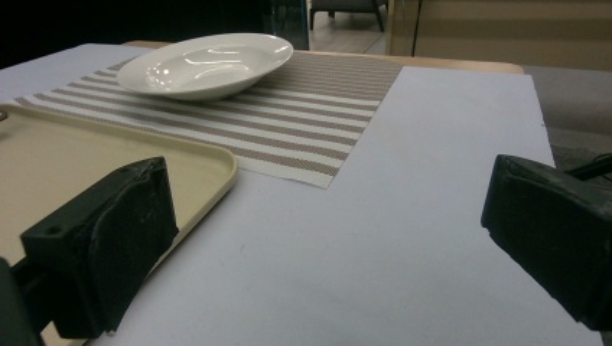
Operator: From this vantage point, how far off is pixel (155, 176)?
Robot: roughly 80 mm
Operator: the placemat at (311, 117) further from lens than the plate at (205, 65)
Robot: no
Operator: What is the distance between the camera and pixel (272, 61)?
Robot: roughly 392 mm
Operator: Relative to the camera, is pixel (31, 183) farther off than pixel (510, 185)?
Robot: yes
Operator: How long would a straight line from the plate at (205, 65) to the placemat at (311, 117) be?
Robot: roughly 215 mm
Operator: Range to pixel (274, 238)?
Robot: roughly 198 mm
